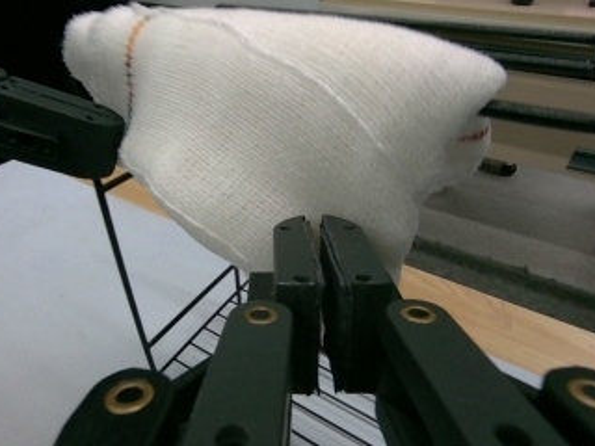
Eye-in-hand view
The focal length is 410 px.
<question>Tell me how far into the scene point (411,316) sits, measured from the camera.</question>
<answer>6.8 cm.</answer>
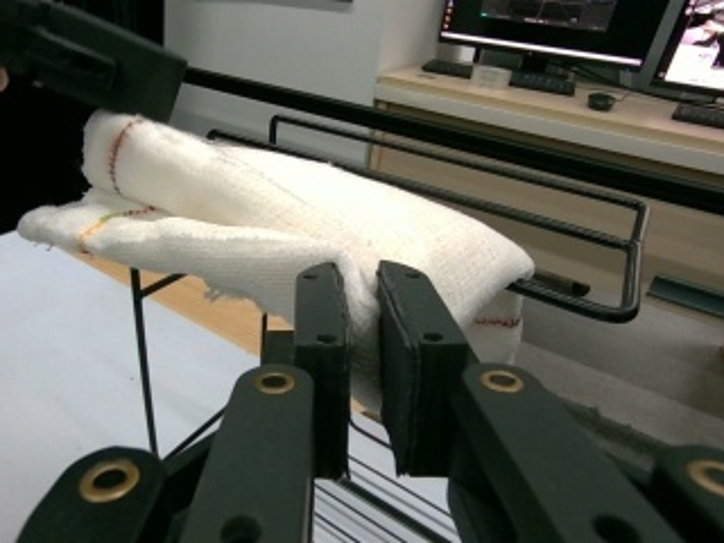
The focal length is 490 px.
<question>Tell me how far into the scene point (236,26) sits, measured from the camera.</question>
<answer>149.8 cm.</answer>
